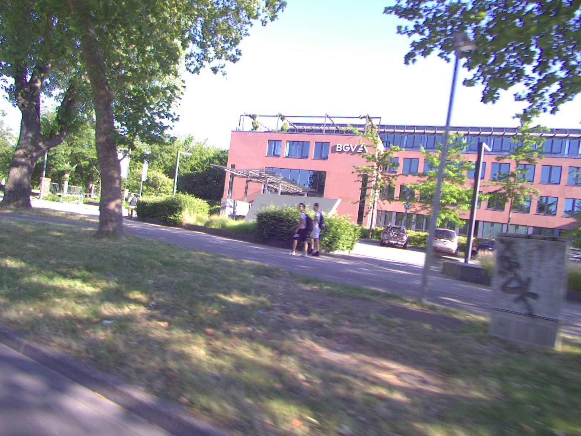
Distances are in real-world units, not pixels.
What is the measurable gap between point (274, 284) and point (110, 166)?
6.29 meters

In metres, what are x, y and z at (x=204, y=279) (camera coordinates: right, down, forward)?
(-1.64, 1.13, 6.84)

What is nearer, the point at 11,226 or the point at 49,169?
the point at 11,226

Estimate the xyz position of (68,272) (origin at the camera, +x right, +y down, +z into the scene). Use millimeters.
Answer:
(-3954, 931, 6348)

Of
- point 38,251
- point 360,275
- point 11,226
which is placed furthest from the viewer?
point 11,226

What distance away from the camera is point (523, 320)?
4.54 metres

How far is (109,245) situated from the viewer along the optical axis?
9.51 m

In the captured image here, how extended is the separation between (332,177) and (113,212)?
39160mm

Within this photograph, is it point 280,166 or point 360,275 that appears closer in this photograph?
point 360,275

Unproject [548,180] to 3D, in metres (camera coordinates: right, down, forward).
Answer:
(32.36, -4.45, 45.03)

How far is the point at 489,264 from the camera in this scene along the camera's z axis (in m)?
10.4

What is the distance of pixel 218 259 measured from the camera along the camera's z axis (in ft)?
29.4

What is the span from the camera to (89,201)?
37967 millimetres

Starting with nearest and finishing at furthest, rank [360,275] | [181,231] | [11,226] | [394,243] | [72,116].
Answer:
1. [360,275]
2. [11,226]
3. [181,231]
4. [72,116]
5. [394,243]

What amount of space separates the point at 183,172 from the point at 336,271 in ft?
195

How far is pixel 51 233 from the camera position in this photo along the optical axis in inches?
423

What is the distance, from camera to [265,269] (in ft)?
27.1

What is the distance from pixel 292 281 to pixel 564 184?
164ft

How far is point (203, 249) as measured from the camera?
11037 mm

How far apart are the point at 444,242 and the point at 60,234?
2155 cm

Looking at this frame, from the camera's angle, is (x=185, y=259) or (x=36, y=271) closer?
(x=36, y=271)

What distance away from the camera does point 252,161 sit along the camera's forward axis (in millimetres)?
52176

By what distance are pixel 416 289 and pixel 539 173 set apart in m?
47.2
